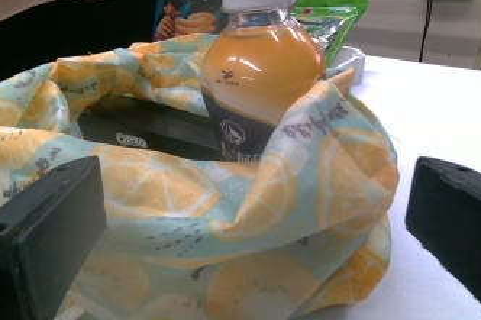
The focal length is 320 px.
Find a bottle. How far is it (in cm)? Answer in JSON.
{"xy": [260, 81], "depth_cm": 13.0}
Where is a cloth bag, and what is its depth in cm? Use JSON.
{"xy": [158, 204], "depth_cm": 11.6}
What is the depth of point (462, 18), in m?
1.22
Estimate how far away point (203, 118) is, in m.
0.25
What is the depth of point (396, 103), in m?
0.36
